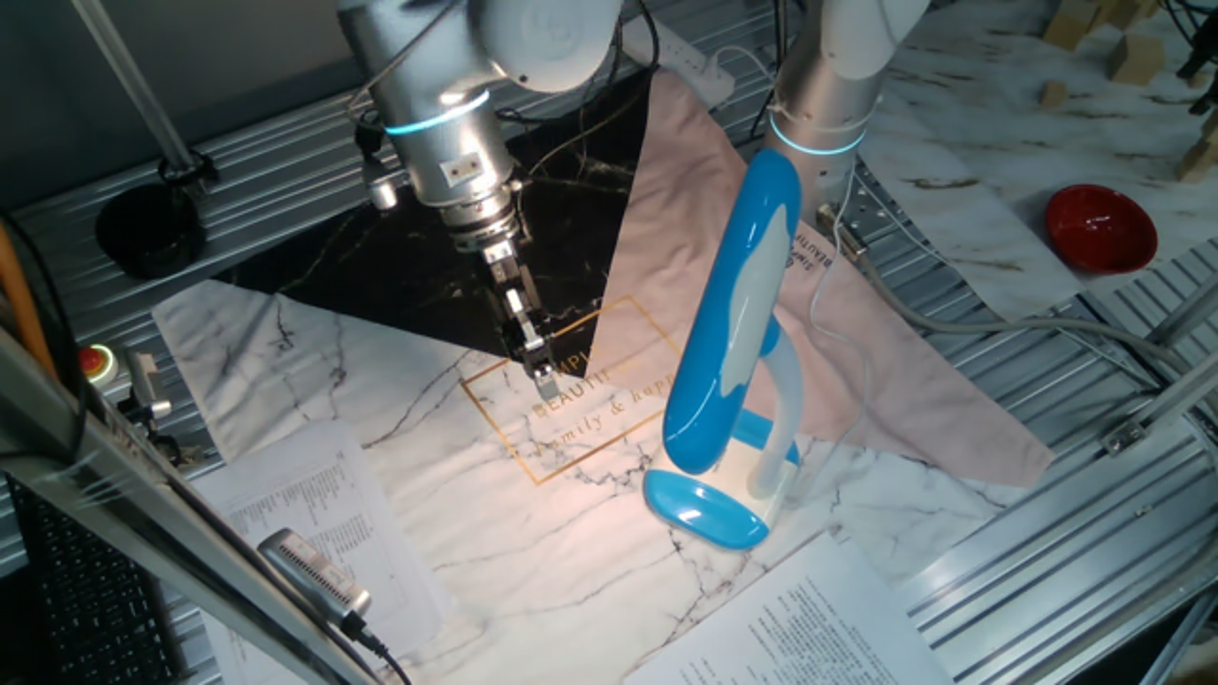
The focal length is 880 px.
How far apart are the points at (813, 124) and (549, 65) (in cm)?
50.9
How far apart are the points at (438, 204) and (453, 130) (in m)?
0.071
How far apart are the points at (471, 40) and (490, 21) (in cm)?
8.5
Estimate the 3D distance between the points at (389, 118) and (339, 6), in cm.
9.8
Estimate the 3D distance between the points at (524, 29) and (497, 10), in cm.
2.3
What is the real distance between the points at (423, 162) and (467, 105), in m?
0.064
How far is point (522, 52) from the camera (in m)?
0.650
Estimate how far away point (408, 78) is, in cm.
74.4
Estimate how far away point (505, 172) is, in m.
0.813
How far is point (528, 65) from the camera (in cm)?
65.5
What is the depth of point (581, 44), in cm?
65.5
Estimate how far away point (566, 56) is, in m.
0.656
